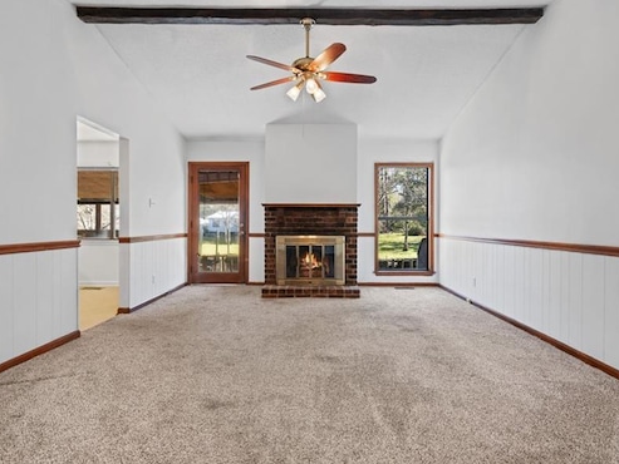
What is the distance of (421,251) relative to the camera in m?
6.77

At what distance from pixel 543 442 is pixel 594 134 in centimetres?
219

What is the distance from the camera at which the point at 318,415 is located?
6.57 feet

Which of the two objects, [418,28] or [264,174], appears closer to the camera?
[418,28]

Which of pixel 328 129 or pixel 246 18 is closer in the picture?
pixel 246 18

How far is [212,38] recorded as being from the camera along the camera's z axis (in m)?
4.10

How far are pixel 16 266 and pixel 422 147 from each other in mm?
5767

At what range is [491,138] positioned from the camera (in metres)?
4.53

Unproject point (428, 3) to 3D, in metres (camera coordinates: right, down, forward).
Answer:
(1.05, -2.01, 3.52)

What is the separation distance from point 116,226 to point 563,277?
663 centimetres

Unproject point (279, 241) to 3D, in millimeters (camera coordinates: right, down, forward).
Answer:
(-442, 142, 5851)

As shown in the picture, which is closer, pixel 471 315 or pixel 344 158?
pixel 471 315

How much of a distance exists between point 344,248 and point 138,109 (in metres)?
3.25

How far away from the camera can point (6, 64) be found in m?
2.77

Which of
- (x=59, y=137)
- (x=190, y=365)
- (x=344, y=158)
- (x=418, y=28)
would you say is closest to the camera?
(x=190, y=365)

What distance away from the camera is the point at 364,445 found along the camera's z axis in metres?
1.72

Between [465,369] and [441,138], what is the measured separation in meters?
4.68

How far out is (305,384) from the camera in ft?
7.91

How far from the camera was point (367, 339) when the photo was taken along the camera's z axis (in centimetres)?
343

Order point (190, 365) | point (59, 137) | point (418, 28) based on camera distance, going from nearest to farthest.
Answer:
point (190, 365), point (59, 137), point (418, 28)

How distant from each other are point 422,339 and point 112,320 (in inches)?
125

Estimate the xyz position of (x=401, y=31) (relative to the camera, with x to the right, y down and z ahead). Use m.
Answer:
(0.92, -2.01, 4.02)

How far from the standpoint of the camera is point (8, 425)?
1.92 m
